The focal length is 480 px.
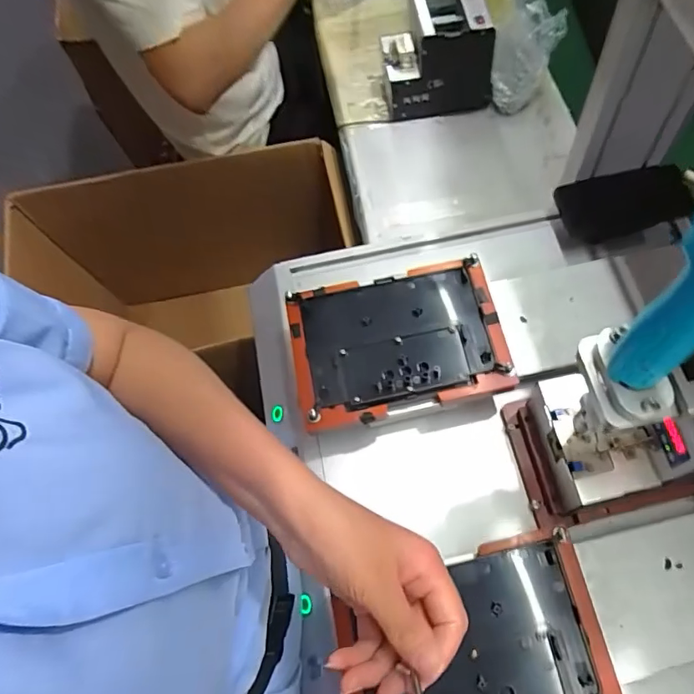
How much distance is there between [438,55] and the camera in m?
0.871

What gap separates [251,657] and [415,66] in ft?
3.016

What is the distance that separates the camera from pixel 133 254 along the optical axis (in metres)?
1.336

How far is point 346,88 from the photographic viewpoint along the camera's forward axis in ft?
3.380

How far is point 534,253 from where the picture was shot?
1.907ft

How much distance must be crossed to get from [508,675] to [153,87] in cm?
115.4

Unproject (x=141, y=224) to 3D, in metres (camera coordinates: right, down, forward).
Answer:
(-0.464, -0.275, 1.265)

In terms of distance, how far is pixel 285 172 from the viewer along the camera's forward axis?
42.36 inches

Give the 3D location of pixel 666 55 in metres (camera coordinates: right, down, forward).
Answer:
(0.314, -0.283, 0.465)

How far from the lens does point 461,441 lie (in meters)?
0.511

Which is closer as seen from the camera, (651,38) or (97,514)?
(97,514)

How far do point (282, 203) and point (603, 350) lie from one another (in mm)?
975

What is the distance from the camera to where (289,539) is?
29.7cm

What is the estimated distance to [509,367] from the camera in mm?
470

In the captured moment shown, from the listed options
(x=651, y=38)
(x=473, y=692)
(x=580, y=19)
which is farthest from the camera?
(x=580, y=19)

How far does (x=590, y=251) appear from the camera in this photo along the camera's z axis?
590 millimetres

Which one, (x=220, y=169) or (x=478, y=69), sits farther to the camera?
(x=220, y=169)

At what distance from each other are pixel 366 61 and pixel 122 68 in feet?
1.509

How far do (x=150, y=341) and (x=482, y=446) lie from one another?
33.1 centimetres

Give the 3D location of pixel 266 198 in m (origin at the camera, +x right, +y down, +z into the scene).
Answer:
(-0.164, -0.318, 1.155)

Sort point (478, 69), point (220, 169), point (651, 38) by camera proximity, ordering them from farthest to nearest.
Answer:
point (220, 169)
point (478, 69)
point (651, 38)

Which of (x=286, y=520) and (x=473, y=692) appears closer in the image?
(x=286, y=520)

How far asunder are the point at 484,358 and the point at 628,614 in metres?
0.276
